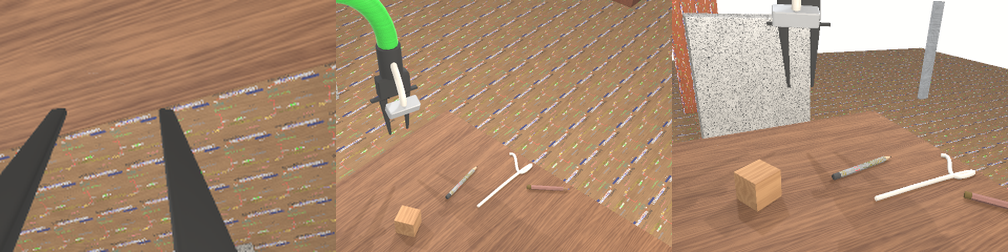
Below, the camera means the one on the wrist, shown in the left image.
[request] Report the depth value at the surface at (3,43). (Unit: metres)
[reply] The surface at (3,43) sits about 0.211 m away.
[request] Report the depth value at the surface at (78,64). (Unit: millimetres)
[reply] It's 223 mm away.
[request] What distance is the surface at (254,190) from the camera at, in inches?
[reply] 49.6 in or so.
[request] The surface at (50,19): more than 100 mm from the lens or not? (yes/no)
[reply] yes
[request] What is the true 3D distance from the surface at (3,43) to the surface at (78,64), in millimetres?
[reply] They're about 53 mm apart.
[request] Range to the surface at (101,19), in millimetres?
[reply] Close to 207 mm.
